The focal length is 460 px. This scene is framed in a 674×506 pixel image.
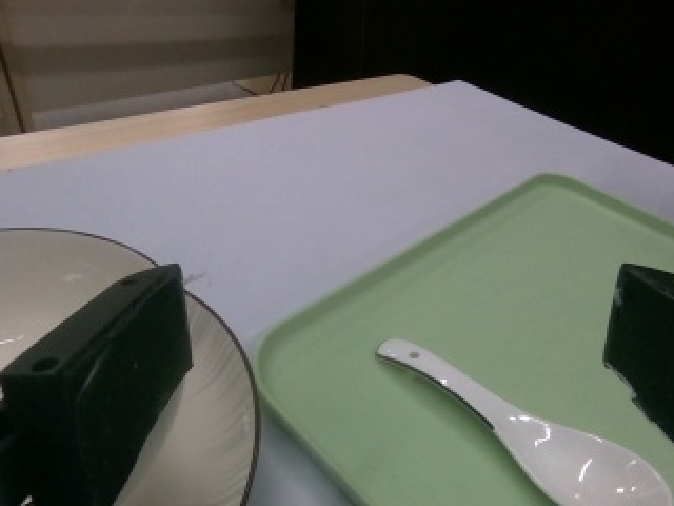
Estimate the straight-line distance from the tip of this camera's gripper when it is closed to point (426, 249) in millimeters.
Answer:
209

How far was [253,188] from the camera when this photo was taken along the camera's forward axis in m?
0.36

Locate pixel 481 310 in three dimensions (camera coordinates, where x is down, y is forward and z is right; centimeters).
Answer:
(3.6, 28.0, 8.9)

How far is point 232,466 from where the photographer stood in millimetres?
162

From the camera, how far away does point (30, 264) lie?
6.75 inches

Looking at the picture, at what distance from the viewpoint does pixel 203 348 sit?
7.88 inches

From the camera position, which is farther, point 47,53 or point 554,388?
point 47,53

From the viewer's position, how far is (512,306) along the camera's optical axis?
0.29 meters

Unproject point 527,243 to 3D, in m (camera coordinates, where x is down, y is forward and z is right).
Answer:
(-0.007, 0.351, 0.148)

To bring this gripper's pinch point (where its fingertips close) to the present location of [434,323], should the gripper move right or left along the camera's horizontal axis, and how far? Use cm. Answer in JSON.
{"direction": "right", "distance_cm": 4.4}

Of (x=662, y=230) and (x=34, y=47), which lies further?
(x=34, y=47)

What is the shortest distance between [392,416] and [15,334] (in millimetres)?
158

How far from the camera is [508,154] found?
19.40 inches

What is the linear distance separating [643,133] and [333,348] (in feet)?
3.59

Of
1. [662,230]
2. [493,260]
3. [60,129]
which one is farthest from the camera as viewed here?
[60,129]

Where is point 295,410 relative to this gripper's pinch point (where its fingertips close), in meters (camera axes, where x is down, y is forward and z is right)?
(0.063, 0.094, -0.031)

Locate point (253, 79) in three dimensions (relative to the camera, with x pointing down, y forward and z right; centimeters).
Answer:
(-67.0, 176.9, -32.0)

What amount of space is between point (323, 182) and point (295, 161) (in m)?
0.04

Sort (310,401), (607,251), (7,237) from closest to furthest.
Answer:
(7,237)
(310,401)
(607,251)

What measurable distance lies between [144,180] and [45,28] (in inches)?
47.01

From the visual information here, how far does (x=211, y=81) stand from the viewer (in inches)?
64.77

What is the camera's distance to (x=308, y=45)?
141.9cm

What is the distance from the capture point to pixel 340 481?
17.9cm

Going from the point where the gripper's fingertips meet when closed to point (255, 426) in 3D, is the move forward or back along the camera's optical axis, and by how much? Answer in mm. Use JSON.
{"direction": "forward", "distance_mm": 55}

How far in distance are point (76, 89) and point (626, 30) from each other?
1.44m

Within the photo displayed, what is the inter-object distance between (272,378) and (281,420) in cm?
2.5

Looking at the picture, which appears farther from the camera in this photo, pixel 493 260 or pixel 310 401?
pixel 493 260
